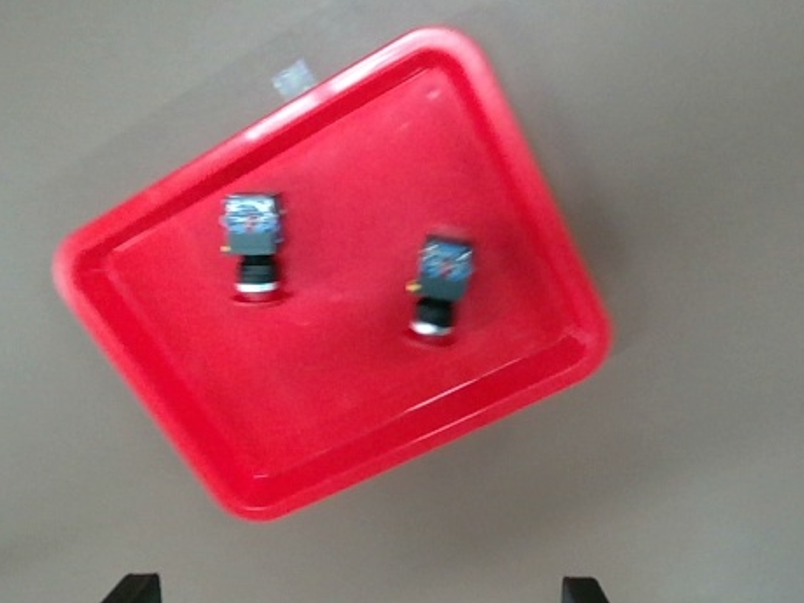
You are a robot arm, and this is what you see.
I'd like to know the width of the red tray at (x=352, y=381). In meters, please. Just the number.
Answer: 0.331
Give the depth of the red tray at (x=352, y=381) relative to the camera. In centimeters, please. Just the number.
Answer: 52.8
